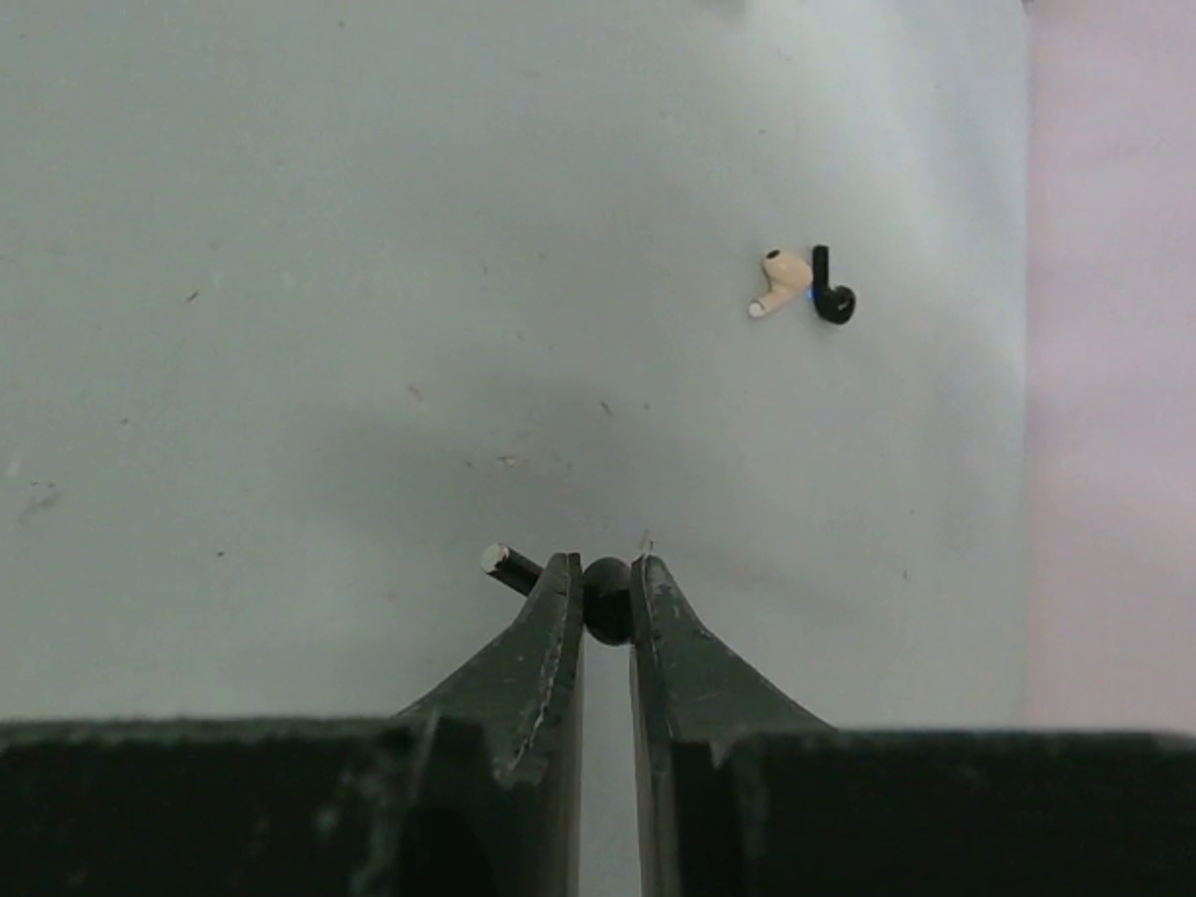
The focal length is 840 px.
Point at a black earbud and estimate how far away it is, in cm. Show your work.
Location: (831, 298)
Endpoints: (811, 263), (846, 322)
Apparent span = sqrt((846 - 811)^2 + (322 - 263)^2) = 69 px
Physical span: about 2.8 cm
Distance from the camera = focal length * physical span / apparent span = 840 * 2.8 / 69 = 34.1 cm
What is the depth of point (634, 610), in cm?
11.1
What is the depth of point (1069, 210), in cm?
65.3
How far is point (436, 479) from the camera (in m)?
0.173
